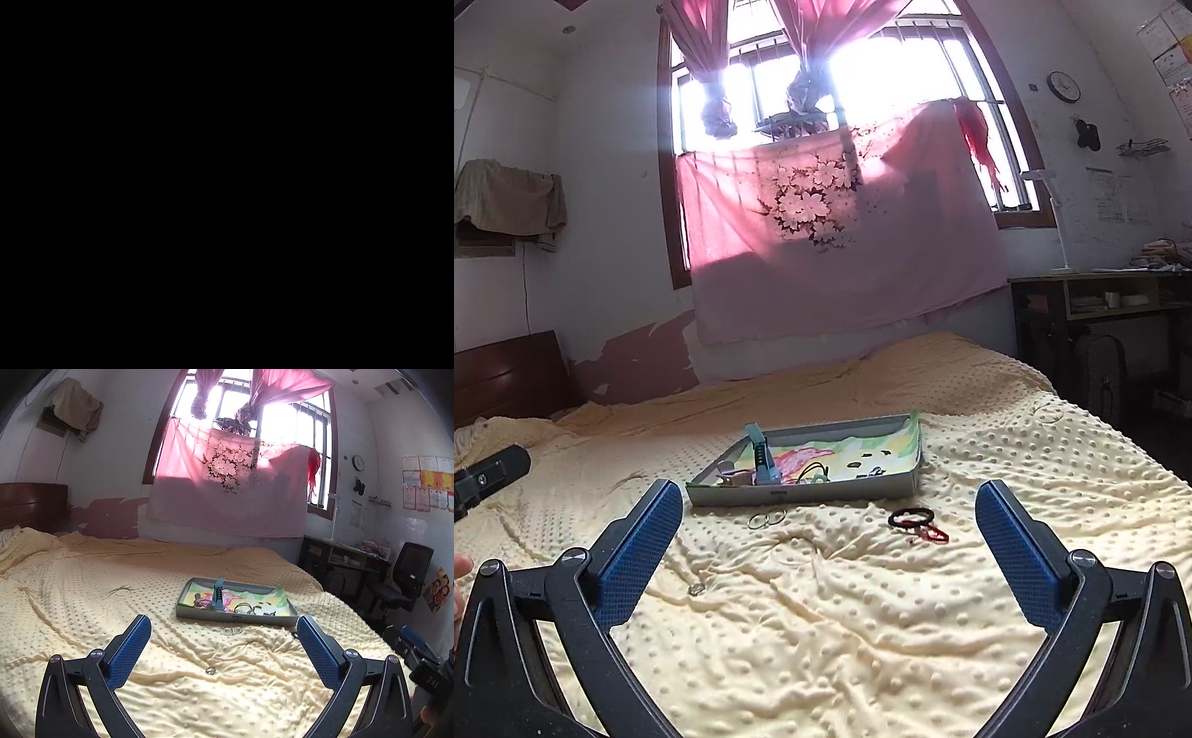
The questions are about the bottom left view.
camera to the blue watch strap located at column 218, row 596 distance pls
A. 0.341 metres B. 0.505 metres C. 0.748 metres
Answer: B
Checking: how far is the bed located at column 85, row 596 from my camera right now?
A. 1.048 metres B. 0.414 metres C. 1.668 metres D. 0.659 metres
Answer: B
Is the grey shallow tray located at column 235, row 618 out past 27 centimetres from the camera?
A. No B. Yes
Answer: B
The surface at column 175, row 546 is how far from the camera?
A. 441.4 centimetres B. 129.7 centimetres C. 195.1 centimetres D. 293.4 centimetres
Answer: B
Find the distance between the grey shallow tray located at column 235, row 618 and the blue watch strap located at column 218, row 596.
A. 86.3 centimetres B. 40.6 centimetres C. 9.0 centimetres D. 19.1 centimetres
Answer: C
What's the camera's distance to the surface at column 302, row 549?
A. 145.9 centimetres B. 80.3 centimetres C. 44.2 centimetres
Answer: A
